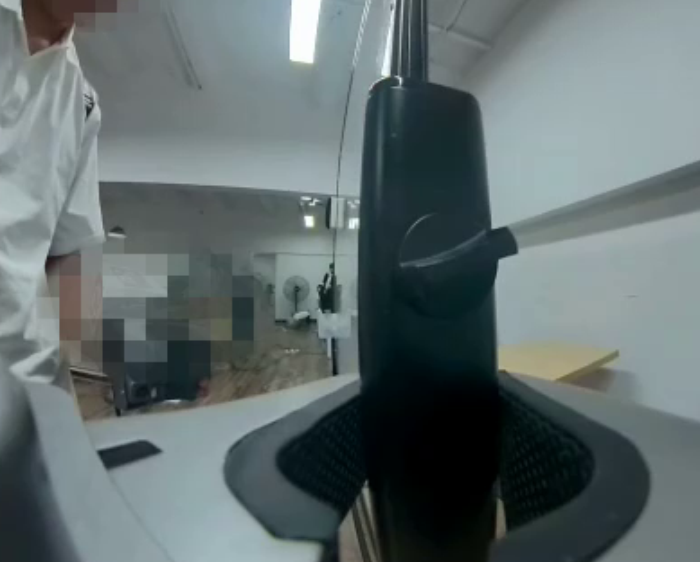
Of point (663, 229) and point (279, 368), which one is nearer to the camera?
point (663, 229)

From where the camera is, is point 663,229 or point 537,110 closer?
point 663,229

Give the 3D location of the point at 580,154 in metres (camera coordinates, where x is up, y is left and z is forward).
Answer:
(0.670, -1.195, 0.994)

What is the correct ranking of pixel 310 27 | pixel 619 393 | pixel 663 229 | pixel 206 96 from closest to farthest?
pixel 663 229 → pixel 619 393 → pixel 310 27 → pixel 206 96

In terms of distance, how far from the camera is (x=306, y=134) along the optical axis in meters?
3.24

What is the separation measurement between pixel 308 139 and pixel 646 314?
3.70 m

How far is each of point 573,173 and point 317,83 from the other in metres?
2.82

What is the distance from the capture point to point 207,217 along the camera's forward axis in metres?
5.02

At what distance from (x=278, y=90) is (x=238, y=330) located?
337.0 cm

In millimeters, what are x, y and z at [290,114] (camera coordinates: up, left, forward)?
(2066, 862, 3187)

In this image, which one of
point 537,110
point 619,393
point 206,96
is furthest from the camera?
point 206,96

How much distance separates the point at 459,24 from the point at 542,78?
924mm

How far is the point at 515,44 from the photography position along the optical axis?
4.283 ft

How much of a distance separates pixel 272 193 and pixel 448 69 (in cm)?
242.1

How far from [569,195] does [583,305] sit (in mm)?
645

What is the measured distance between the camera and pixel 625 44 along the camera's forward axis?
21.55 inches

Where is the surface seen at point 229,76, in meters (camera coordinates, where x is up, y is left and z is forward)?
(2.236, 1.544, 2.672)

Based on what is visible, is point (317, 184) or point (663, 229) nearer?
point (663, 229)

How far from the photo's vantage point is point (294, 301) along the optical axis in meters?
5.09

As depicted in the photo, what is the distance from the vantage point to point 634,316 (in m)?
0.84

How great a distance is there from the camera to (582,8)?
2.277ft

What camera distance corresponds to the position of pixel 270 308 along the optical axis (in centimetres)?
491.1

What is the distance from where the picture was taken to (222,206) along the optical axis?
502.8 cm
